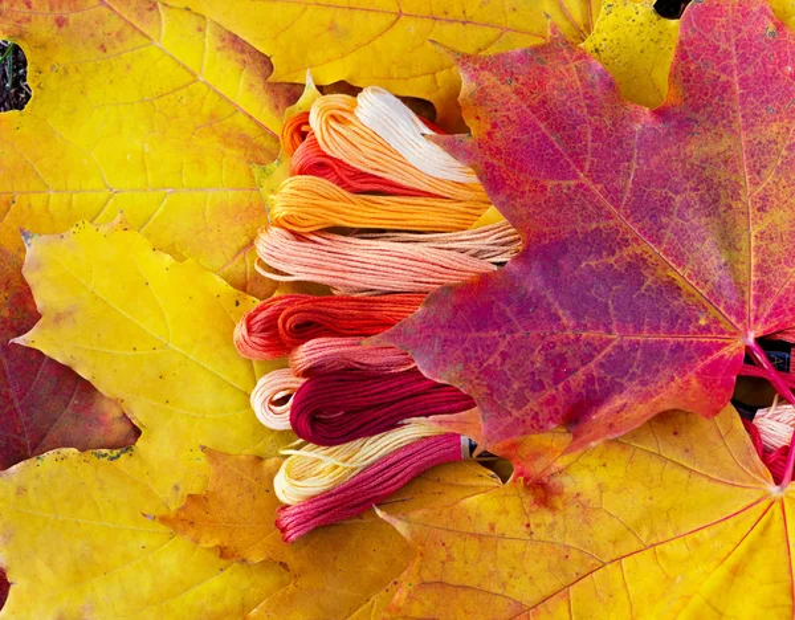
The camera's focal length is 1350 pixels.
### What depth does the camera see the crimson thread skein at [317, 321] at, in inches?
About 14.8 inches.

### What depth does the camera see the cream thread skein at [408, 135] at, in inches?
About 14.9 inches.

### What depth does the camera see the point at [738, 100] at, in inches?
About 13.5 inches.

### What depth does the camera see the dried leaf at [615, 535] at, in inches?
About 13.9 inches.

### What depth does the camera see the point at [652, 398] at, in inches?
About 13.4 inches.

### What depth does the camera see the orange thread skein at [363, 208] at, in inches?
About 15.0 inches.

